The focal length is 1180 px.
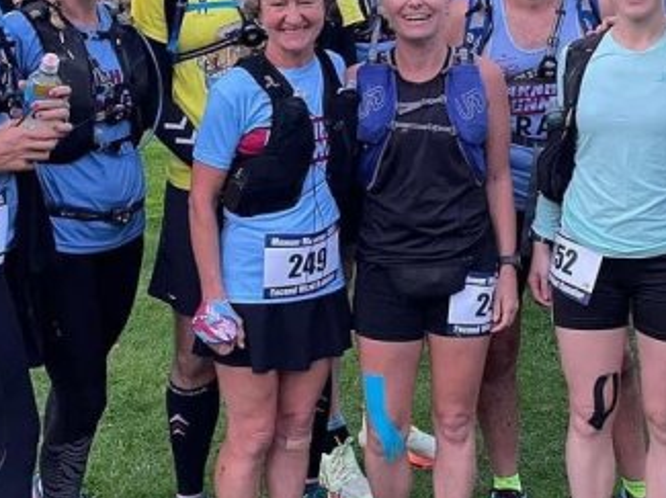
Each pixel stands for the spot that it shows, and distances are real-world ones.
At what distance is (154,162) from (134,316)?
3748 mm

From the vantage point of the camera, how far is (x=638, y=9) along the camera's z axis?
2972 mm

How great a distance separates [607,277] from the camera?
3.09 m

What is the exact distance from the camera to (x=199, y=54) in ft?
10.9

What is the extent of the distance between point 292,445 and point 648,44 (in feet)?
4.72

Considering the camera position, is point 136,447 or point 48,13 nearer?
point 48,13

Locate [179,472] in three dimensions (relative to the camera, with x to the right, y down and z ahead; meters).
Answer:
(-0.47, 0.68, 3.63)

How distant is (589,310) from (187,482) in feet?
4.42

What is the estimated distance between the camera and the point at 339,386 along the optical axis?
4.63 meters

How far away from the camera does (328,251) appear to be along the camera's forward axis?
3165 millimetres

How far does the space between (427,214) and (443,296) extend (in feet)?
0.74

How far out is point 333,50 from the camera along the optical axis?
343 cm

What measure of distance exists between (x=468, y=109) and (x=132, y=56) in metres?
0.91

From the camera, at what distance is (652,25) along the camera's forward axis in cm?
301

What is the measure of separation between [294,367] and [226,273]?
1.00 feet

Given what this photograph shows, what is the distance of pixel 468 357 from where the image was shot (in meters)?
3.24

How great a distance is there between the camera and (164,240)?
3.40 meters

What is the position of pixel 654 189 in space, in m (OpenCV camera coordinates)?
(0.83, -0.15, 3.01)

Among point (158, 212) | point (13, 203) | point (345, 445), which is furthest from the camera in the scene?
point (158, 212)

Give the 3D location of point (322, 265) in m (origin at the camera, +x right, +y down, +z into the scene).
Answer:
(-0.03, 0.04, 3.14)

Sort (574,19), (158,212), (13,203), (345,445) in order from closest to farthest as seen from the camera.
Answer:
(13,203) → (574,19) → (345,445) → (158,212)

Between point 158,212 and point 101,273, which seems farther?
point 158,212
